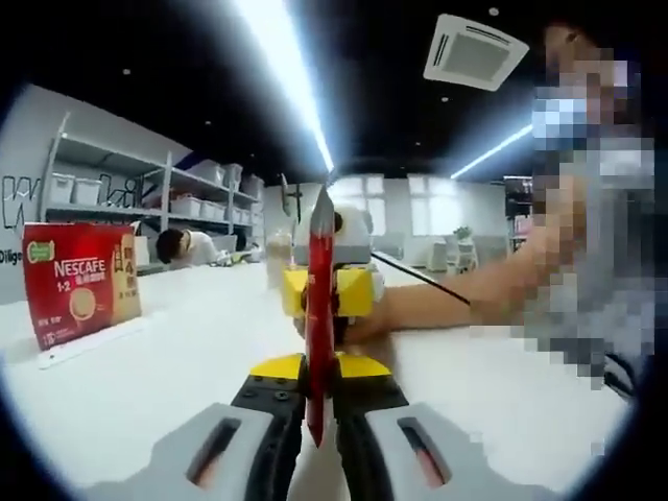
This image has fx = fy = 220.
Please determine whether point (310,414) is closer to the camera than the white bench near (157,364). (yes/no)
yes

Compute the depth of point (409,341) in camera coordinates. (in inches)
9.1 inches

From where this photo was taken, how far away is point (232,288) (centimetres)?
56.1 centimetres

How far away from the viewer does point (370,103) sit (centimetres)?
235.0 centimetres

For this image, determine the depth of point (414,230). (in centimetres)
487.0 centimetres

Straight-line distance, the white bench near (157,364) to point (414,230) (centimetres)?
526.4 centimetres

